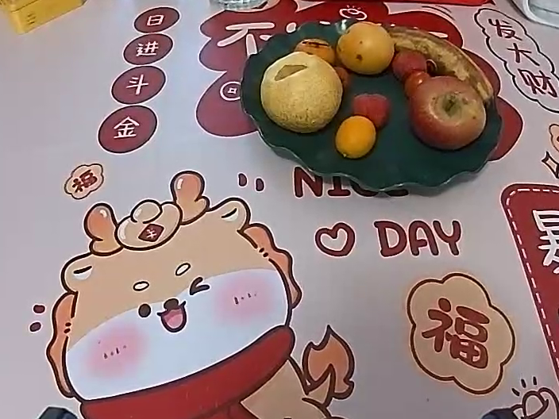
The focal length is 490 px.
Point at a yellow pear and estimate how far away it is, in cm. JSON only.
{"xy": [301, 103], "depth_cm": 36.7}
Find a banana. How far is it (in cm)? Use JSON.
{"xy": [444, 55], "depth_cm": 41.8}
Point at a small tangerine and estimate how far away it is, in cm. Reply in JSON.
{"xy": [354, 137], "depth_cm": 37.6}
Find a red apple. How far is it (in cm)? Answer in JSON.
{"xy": [449, 111], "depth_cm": 36.8}
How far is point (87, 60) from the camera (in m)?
0.484
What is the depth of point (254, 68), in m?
0.429
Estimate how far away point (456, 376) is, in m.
0.307
